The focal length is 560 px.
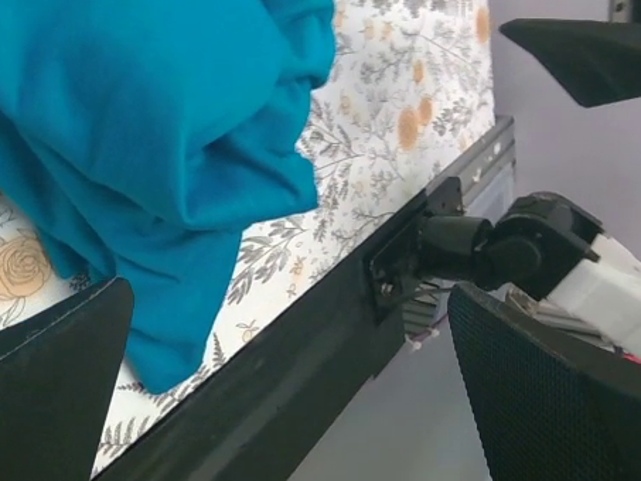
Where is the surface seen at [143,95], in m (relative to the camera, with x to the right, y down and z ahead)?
(-0.056, -0.046, 0.171)

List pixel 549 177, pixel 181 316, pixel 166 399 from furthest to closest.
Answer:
pixel 549 177 → pixel 166 399 → pixel 181 316

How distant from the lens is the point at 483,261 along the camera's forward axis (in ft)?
1.56

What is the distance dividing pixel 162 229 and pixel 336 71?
0.23m

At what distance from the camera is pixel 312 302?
1.351 ft

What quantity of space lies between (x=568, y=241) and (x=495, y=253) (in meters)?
0.06

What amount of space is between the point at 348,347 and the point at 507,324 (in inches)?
14.09

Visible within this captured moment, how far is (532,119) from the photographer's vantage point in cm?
72.6

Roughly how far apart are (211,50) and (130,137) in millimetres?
40

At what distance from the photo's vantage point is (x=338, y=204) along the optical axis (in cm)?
42.8

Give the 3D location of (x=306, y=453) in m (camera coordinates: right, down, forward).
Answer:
(-0.011, 0.163, 0.428)

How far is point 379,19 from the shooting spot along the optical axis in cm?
45.0

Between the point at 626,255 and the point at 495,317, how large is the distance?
394 mm

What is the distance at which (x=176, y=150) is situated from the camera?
0.17 m

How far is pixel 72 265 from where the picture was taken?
0.792ft

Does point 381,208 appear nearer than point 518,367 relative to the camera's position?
No

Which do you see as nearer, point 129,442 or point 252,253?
point 129,442

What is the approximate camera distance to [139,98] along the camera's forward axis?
171 mm

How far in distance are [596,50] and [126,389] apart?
0.30 m

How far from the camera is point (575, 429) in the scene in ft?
0.28

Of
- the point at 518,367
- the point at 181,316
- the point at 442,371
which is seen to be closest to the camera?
the point at 518,367

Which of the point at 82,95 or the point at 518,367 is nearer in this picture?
the point at 518,367

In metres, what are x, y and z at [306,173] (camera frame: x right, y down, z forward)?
(-0.006, -0.028, 0.227)
